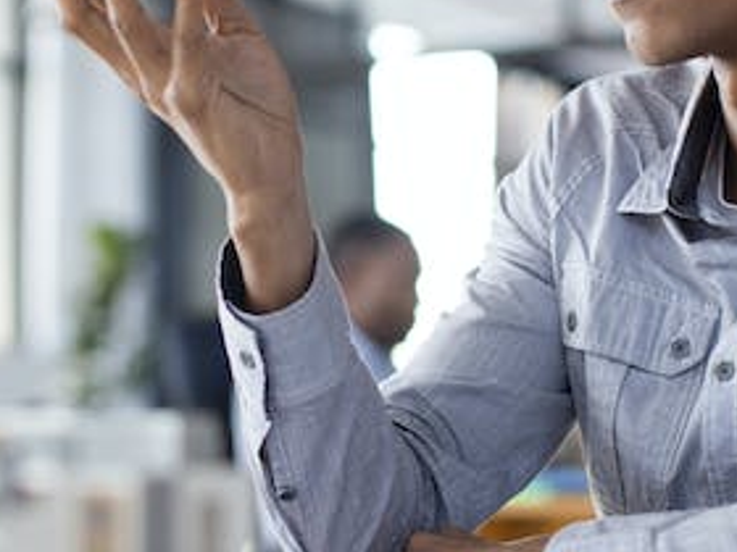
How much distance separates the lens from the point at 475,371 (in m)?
1.68

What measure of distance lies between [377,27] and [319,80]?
1.13 feet

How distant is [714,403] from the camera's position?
1.53 meters

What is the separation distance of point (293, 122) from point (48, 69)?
791 cm

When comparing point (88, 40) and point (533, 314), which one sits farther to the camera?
point (533, 314)

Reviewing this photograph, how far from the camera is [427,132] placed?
8.82 m

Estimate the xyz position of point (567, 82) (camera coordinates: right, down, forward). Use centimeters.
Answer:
(78, -76, 865)

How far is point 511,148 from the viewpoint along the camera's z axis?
904cm

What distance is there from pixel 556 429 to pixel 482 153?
719cm

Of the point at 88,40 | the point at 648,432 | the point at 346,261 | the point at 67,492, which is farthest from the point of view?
the point at 346,261

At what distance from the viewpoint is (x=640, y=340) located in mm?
1608

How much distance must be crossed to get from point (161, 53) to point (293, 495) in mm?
345

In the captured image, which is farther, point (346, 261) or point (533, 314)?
point (346, 261)

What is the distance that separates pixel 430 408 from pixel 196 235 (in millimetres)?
7577

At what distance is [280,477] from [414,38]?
24.1 feet

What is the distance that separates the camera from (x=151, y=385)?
347 inches

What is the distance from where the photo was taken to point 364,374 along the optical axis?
1.48 m

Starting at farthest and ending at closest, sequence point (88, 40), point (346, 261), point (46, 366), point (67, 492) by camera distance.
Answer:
1. point (46, 366)
2. point (346, 261)
3. point (88, 40)
4. point (67, 492)

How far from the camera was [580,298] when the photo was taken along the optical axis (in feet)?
5.44

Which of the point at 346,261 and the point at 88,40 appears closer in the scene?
the point at 88,40

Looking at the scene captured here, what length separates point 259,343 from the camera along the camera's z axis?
4.72 ft

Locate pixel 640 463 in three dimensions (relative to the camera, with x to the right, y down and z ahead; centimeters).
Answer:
(20, 14, 159)

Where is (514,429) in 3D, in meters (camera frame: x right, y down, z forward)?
(0.11, 0.12, 1.68)
